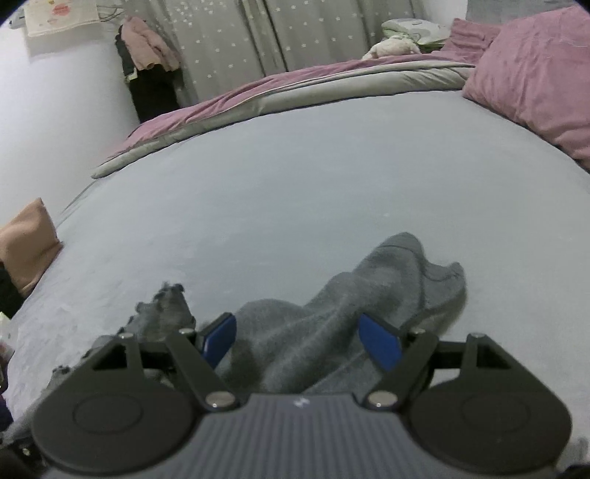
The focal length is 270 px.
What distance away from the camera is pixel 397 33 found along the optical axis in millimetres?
1299

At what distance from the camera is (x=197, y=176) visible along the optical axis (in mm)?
573

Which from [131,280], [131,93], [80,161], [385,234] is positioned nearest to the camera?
[385,234]

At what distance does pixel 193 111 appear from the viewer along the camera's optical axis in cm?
95.1

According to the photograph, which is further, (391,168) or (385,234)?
(391,168)

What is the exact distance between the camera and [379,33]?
161.7 cm

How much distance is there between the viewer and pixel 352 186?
361mm

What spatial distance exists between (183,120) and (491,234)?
3.598 ft

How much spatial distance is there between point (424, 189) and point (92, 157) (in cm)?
225.1

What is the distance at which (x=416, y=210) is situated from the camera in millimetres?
289

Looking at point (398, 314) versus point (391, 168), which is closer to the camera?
point (398, 314)

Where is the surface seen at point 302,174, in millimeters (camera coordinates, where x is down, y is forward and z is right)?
(-126, 427, 5)

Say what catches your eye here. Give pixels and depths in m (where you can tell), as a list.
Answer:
- folded purple-and-grey duvet [295, 92]: 0.793 m
- peach-coloured cloth [30, 243]

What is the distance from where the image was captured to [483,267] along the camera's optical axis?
0.681 ft

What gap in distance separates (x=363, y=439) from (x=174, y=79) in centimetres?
282.0

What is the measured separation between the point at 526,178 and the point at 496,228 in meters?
0.140

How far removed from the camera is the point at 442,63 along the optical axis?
65.3cm

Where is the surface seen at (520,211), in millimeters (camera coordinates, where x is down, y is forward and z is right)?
(-49, 238, 255)
